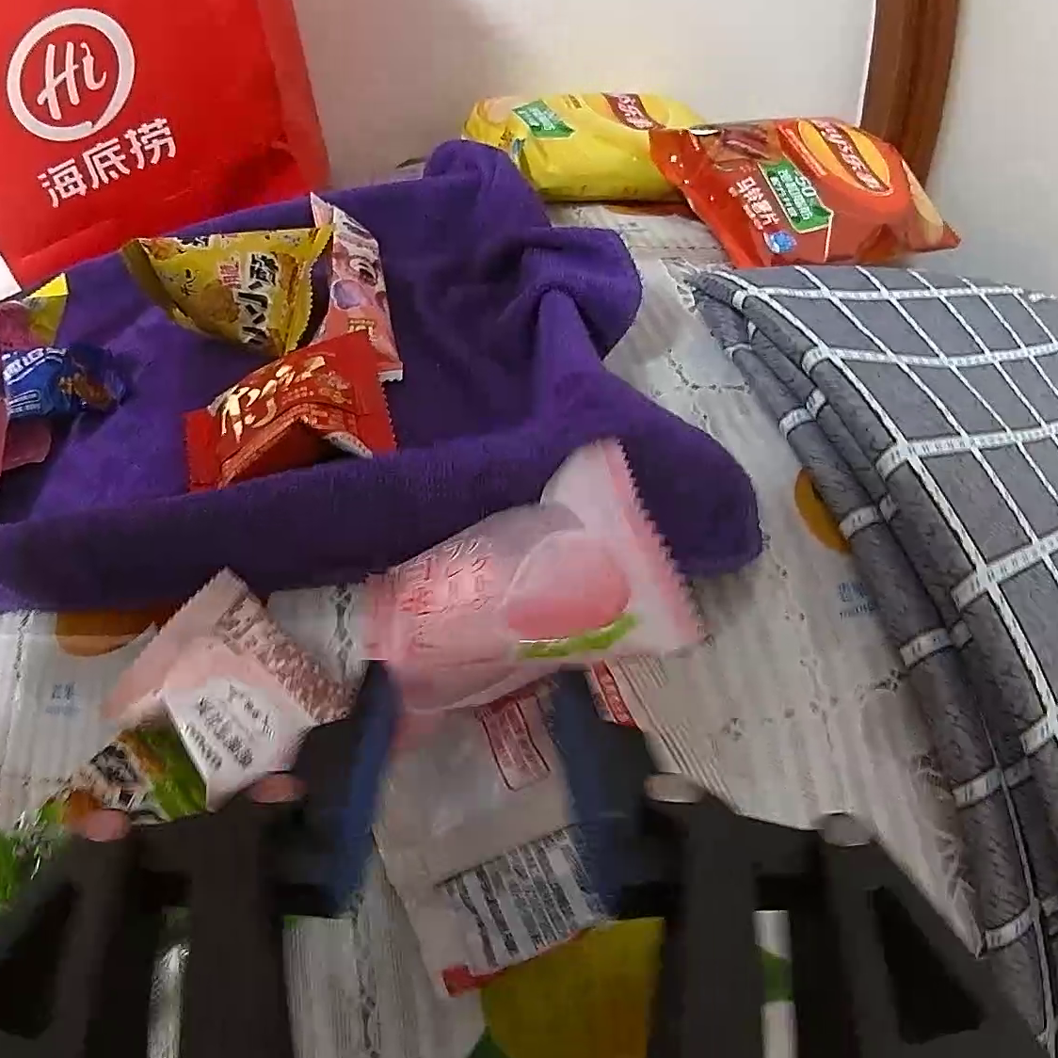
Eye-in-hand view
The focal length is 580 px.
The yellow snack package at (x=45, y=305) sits 8.6 inches from the camera.
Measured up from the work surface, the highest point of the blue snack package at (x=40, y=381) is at 1.7 inches.
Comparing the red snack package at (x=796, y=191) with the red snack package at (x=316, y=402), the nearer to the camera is the red snack package at (x=316, y=402).
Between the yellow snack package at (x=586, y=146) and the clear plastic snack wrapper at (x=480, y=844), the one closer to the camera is the clear plastic snack wrapper.
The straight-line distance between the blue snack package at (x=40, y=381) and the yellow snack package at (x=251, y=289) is 4.0 inches.
